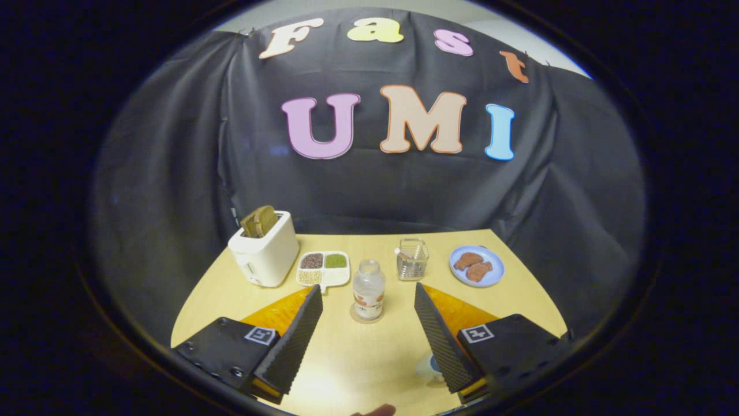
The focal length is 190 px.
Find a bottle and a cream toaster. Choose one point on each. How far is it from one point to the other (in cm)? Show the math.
Bottle: pixel (368, 289), depth ≈ 30.3 cm
Cream toaster: pixel (264, 254), depth ≈ 37.6 cm
Difference in the image plane ≈ 24.5 cm
Depth difference = 37.6 − 30.3 = 7.3 cm
Distance = √(difference in the image plane² + depth difference²) = √(24.5² + 7.3²) = 25.6 cm
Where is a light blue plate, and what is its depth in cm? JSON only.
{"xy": [491, 278], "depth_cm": 45.0}
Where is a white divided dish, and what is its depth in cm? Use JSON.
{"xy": [323, 269], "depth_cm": 48.2}
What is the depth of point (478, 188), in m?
0.76
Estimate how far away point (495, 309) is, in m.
0.35
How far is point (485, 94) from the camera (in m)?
0.56
